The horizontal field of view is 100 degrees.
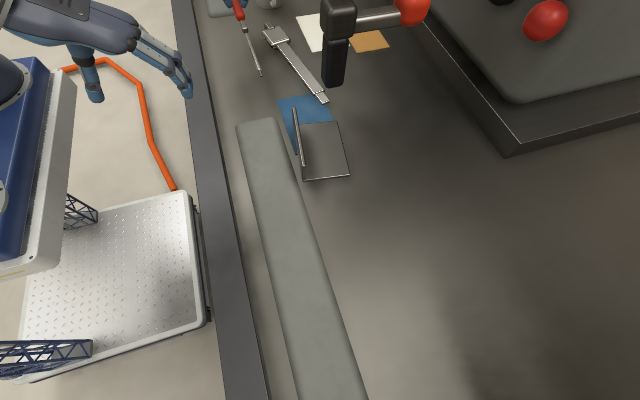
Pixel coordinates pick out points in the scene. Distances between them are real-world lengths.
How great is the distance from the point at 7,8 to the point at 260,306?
1.269ft

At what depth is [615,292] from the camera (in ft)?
1.391

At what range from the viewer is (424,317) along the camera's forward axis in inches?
15.63

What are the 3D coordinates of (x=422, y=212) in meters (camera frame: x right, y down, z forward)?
(0.180, 0.022, 0.474)

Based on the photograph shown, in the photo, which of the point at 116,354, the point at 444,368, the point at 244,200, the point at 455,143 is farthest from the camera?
the point at 116,354

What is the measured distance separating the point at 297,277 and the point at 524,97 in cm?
51.8

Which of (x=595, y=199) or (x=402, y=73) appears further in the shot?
(x=402, y=73)

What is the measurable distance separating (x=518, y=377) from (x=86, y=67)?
0.649m

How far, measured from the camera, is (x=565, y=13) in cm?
38.5

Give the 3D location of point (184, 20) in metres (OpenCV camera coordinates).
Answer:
(-0.329, -0.436, 0.654)

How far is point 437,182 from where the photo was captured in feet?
1.650

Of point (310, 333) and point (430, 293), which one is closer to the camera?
point (310, 333)

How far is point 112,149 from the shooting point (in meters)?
1.523

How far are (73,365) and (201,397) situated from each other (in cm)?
44.5

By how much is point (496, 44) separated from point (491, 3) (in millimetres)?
71

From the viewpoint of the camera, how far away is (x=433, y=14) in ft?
2.170

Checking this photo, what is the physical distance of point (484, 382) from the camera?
14.30 inches

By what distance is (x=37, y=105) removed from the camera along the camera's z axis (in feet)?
1.709

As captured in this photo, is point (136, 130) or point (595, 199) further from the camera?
point (136, 130)

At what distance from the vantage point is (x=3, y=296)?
116.3cm

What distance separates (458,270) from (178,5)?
87.4 cm

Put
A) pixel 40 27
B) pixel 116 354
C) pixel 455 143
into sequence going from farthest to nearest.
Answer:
1. pixel 116 354
2. pixel 455 143
3. pixel 40 27

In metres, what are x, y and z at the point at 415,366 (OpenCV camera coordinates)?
(0.131, 0.228, 0.369)
